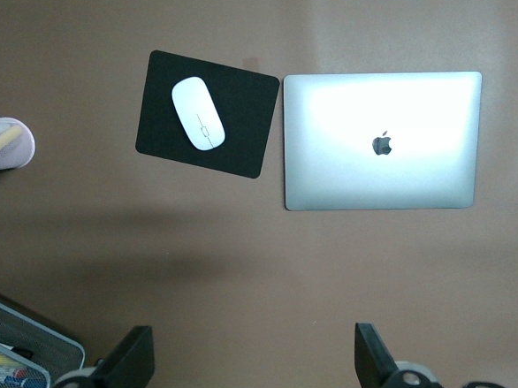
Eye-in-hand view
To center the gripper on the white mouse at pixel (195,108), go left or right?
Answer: Left, that's it.
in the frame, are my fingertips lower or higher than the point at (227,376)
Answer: In the frame, the fingertips appear higher than the point at (227,376).
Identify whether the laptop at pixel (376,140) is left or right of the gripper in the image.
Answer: Confirmed: right.
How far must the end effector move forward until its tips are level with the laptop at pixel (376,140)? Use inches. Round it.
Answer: 15 in in the pointing direction.
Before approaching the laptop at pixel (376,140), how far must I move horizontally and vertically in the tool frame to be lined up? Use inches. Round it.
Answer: To line the gripper up with the laptop at pixel (376,140) in its own frame, it should move 6 in right and 5 in up.
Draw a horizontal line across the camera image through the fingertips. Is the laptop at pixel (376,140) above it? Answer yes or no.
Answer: Yes.
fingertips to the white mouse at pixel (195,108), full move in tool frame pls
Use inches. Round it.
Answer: Move the gripper 4 in left, 7 in up and 15 in forward.
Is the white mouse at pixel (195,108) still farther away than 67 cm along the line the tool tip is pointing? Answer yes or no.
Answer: no
